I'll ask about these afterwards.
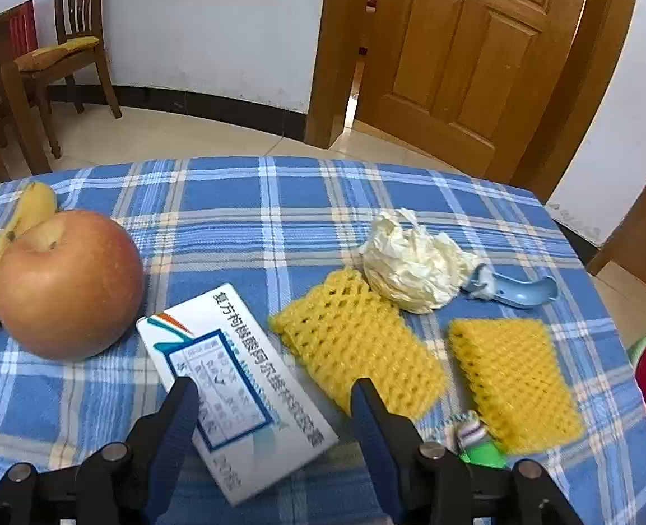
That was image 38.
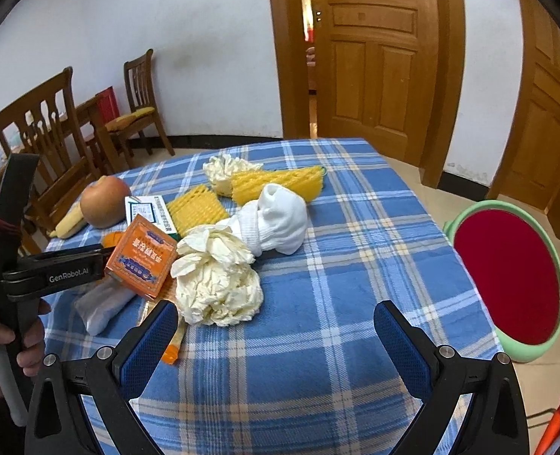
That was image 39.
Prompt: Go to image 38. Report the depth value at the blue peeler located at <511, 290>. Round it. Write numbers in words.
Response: Eight inches

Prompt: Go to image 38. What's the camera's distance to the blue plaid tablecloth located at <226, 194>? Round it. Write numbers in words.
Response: Nine inches

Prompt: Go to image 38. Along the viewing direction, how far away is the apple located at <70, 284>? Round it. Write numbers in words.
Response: Four inches

